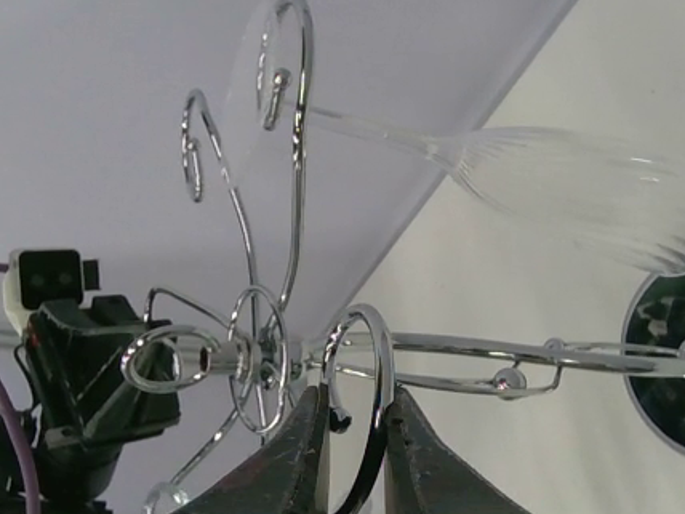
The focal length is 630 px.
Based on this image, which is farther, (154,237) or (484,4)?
(154,237)

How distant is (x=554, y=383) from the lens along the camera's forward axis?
0.527 metres

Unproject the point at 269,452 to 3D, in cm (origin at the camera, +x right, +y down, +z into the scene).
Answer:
(-1.2, 3.1, 9.9)

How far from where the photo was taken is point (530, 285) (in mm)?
596

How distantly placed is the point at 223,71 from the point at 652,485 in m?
0.559

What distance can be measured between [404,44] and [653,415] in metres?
0.449

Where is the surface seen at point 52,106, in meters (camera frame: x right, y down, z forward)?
(-0.304, -0.156, 0.688)

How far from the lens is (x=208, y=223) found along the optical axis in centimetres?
85.5

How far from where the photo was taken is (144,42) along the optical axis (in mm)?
644

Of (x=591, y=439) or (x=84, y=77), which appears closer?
(x=591, y=439)

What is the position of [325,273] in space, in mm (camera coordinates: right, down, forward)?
(-25, 26, 973)

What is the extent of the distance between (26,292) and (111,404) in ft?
0.423

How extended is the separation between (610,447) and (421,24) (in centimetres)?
45.0

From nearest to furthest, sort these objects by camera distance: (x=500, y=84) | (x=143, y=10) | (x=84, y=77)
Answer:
(x=143, y=10) < (x=84, y=77) < (x=500, y=84)

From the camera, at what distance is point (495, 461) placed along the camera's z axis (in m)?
0.595

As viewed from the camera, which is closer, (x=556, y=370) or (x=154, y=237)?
(x=556, y=370)

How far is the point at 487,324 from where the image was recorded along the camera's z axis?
0.645m

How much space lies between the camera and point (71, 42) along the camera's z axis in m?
0.636

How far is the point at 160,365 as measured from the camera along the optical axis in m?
0.340

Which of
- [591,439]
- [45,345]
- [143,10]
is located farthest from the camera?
[143,10]

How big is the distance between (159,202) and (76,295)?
0.380 metres

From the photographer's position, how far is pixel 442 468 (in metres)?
0.091

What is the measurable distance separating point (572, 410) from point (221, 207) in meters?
0.512
